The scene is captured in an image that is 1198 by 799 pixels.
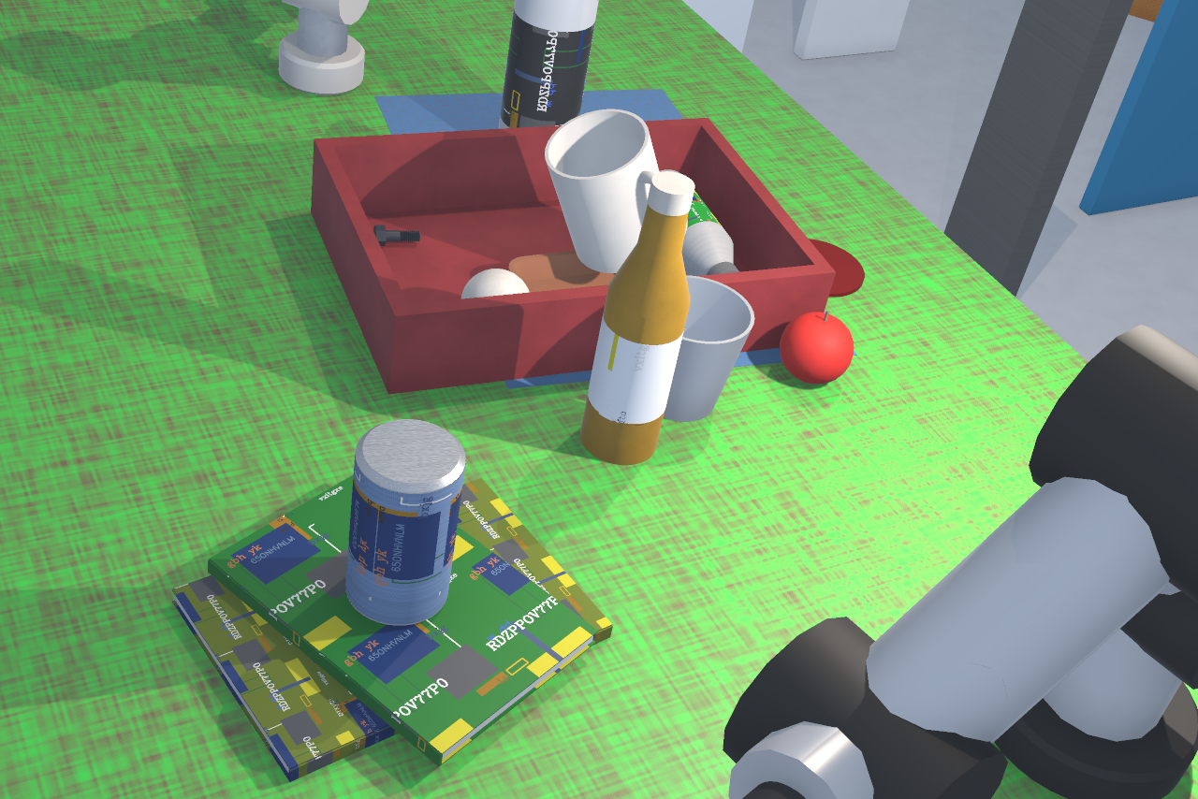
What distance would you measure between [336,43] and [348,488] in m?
0.623

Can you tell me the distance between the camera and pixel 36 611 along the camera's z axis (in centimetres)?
95.6

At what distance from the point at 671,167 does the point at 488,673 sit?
660 mm

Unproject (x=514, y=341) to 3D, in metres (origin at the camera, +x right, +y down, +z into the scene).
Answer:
(-0.066, -0.046, 1.187)

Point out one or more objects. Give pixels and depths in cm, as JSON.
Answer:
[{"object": "mug", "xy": [607, 197], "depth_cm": 122.4}, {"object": "book", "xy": [412, 664], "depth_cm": 93.9}]

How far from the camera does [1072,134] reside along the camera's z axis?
2726 mm

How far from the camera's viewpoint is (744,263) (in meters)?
1.389

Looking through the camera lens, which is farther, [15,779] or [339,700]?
[339,700]

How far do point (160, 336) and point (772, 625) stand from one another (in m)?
0.525

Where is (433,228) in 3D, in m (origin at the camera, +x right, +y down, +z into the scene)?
(-0.148, -0.153, 1.359)

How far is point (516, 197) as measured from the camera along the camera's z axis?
141.0cm

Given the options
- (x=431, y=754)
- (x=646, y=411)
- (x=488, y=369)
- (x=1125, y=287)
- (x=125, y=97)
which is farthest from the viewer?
(x=1125, y=287)

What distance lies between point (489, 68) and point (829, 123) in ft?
6.566

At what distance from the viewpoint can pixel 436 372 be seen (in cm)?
117.8

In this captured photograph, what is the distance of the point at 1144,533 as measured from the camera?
785 millimetres

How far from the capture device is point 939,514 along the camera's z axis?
1.166 meters

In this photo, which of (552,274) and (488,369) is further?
(552,274)

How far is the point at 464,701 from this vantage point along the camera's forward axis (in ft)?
3.028
